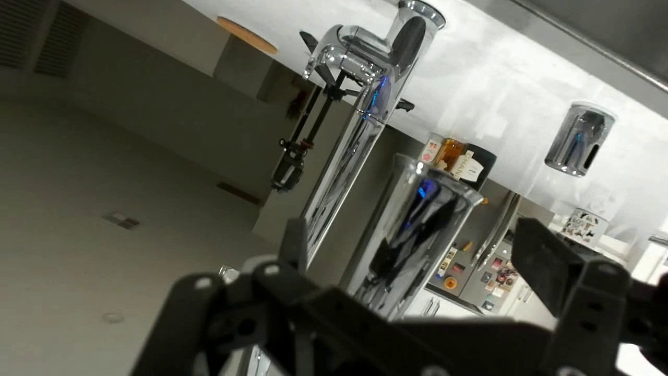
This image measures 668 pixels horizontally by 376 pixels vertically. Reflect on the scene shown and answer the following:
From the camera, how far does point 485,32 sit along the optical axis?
0.350 meters

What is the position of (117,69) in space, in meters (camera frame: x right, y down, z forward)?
(-4.012, -2.181, 7.007)

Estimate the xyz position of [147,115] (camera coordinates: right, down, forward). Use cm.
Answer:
(-354.7, -138.9, 720.2)

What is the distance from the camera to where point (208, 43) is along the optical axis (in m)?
5.395

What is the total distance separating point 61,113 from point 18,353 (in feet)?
17.504

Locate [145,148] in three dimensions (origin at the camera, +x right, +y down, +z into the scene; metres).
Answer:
(-3.378, -0.715, 6.764)

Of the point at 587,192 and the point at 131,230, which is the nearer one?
the point at 587,192

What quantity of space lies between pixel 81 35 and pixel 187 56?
2.975 metres

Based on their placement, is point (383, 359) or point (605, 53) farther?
point (605, 53)

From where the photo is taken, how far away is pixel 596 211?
1102 mm

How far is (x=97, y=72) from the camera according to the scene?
275.23 inches

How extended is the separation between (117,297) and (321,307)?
3.634 metres

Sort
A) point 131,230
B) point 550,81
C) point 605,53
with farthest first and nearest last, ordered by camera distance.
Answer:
point 131,230, point 550,81, point 605,53

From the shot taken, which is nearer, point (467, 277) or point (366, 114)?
point (366, 114)

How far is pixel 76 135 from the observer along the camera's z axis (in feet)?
19.028

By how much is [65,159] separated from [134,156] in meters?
1.379

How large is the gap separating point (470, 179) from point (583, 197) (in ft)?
0.925

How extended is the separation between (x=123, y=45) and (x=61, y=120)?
182.0 cm

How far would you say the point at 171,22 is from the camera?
525.1 cm

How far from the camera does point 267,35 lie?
995 mm

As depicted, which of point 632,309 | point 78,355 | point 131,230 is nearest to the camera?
point 632,309

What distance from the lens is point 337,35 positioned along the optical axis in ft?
1.194

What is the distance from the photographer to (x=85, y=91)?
23.123 ft
